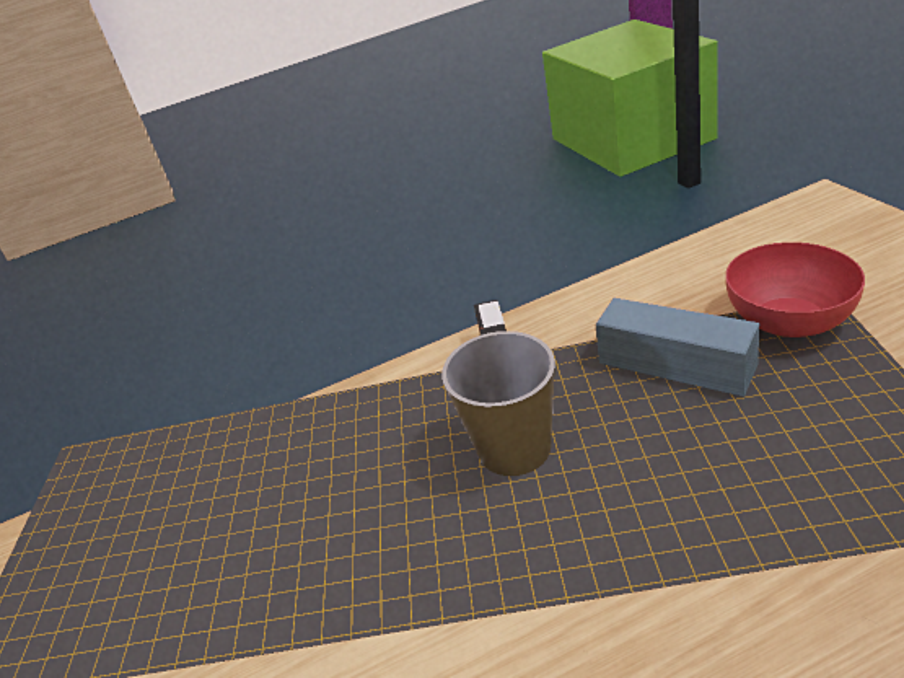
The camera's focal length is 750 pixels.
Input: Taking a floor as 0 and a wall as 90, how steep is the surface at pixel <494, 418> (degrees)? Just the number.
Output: 81
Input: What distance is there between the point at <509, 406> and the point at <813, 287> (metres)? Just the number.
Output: 0.308
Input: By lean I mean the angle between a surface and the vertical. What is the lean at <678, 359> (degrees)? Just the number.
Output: 0
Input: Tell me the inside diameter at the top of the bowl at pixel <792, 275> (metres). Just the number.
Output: 0.094
